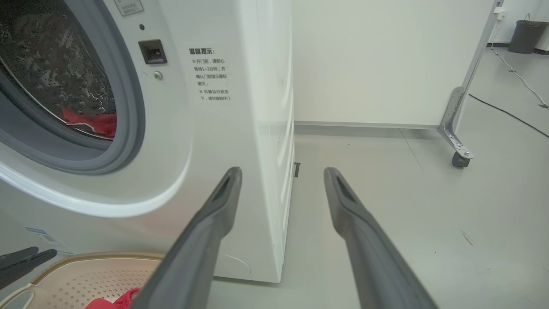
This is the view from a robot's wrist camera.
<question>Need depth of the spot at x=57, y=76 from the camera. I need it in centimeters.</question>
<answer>Approximately 44.6 cm.</answer>
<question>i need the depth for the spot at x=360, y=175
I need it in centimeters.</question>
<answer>72.1 cm, roughly.</answer>
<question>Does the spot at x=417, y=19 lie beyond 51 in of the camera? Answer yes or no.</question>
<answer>No</answer>
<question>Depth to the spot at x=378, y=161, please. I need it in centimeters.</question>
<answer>It's about 77.4 cm away.</answer>
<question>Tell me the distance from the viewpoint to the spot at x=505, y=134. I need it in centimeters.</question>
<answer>Maybe 85.2 cm.</answer>
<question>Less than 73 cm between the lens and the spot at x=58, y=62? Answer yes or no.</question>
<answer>Yes</answer>
